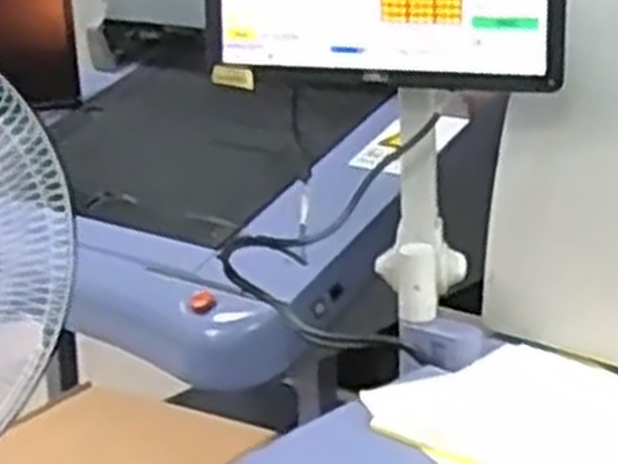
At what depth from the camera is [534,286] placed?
1095mm

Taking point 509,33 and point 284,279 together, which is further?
point 284,279

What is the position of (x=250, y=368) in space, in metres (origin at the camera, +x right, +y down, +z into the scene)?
(-0.092, 0.220, 1.739)

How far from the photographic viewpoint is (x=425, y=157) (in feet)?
3.601

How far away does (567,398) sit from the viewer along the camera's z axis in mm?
994

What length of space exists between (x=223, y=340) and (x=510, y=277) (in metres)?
0.725

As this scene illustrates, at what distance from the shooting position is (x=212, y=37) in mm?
1097

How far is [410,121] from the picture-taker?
3.633 feet

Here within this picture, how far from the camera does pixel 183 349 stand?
1.716 metres

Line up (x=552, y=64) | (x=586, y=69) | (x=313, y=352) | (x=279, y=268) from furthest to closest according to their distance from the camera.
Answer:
(x=313, y=352)
(x=279, y=268)
(x=586, y=69)
(x=552, y=64)

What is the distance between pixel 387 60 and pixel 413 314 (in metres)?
0.269

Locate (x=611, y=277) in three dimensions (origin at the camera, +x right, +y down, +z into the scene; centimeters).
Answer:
(30.6, 4.7, 104.0)

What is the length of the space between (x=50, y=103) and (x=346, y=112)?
0.733 meters

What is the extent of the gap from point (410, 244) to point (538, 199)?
144 mm

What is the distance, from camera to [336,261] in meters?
1.721

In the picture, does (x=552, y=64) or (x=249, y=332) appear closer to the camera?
(x=552, y=64)

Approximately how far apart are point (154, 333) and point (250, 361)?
0.161m

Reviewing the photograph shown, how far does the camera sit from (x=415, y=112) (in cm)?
109.9

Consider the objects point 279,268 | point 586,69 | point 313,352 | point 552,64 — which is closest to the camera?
point 552,64

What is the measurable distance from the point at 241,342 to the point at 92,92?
1003mm

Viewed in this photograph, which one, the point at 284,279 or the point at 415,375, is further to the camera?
the point at 284,279

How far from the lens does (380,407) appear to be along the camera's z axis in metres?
0.976

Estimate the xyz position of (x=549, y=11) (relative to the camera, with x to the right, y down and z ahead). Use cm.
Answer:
(22.4, -20.6, 95.2)
